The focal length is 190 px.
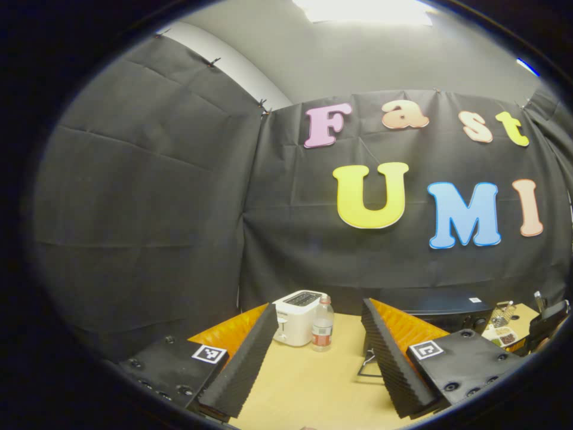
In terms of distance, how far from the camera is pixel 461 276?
49.4 centimetres

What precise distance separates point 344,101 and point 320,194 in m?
0.749

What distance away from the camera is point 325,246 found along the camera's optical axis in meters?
0.835

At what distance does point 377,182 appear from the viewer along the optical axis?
2.552ft

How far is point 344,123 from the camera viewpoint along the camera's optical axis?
0.949 m

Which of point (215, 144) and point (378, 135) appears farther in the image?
point (215, 144)

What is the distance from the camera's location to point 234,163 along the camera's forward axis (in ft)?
3.398

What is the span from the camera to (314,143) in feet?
3.339

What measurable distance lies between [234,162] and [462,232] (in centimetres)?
120.9

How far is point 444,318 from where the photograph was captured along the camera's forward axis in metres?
0.275

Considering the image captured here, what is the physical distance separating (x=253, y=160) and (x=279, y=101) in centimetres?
179.1

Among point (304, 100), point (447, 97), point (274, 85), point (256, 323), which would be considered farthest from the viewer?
point (304, 100)

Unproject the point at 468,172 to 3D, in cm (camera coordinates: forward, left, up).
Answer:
(54.4, -80.8, 22.9)

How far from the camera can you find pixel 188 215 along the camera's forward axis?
772 millimetres

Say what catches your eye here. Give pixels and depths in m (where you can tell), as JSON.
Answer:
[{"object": "white toaster", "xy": [300, 316], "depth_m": 0.489}, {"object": "water bottle", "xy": [323, 323]}, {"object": "table", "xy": [301, 382]}, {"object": "oven", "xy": [447, 309]}]

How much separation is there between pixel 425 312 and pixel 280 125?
4.480 ft

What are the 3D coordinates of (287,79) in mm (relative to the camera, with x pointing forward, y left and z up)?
(2082, 81, 2186)

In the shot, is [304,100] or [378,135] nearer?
[378,135]
